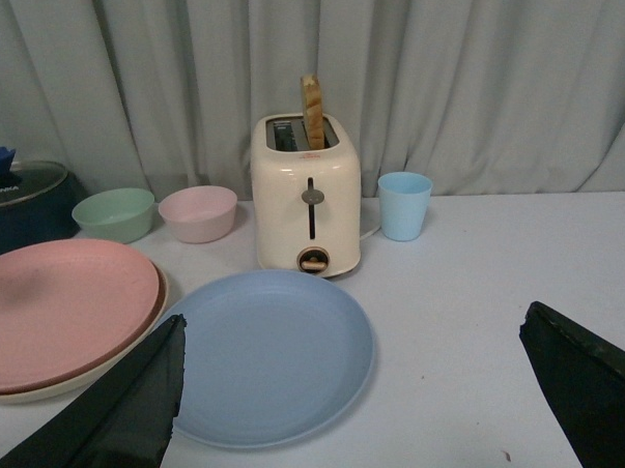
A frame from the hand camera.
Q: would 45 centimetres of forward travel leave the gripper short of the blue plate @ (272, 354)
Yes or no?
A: no
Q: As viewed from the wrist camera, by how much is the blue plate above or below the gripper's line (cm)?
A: down 25.9 centimetres
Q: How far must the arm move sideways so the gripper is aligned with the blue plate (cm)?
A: left 4.2 centimetres
